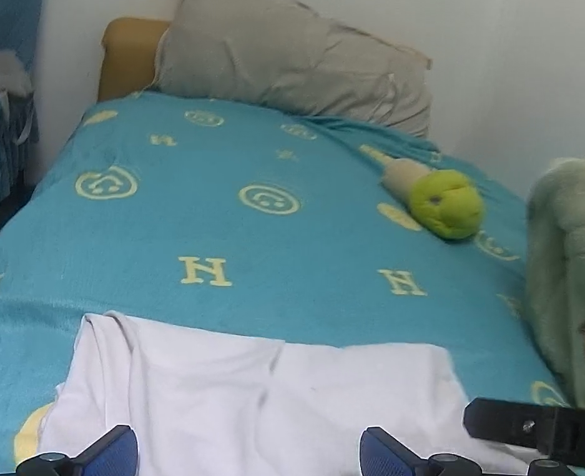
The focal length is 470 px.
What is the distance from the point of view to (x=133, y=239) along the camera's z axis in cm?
43.0

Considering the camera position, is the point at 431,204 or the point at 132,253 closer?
the point at 132,253

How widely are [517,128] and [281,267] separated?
3.553 feet

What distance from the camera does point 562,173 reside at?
468 millimetres

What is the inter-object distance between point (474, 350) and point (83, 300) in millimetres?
347

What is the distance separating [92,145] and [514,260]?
27.09 inches

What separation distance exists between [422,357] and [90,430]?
0.770ft

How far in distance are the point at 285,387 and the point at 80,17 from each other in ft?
3.831

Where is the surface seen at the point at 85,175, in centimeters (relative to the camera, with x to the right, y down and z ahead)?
(-25.1, -8.5, 53.3)

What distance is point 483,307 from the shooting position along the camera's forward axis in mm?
509

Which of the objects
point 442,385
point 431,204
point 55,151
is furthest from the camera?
point 55,151

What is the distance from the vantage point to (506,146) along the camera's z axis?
4.153 feet

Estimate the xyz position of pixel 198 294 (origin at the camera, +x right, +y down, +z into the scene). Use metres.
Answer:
(-0.078, 0.046, 0.378)

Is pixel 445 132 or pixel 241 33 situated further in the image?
pixel 445 132

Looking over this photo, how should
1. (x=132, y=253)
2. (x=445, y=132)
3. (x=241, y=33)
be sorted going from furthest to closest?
1. (x=445, y=132)
2. (x=241, y=33)
3. (x=132, y=253)

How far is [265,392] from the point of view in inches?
9.74

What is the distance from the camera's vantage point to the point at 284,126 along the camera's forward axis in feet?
3.200

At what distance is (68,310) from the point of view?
0.985 ft

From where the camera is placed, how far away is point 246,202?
575 mm

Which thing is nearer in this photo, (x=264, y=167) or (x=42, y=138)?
(x=264, y=167)

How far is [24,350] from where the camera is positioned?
267 millimetres

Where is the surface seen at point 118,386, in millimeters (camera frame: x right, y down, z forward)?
(-94, 78, 230)

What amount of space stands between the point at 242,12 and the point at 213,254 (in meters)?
0.796
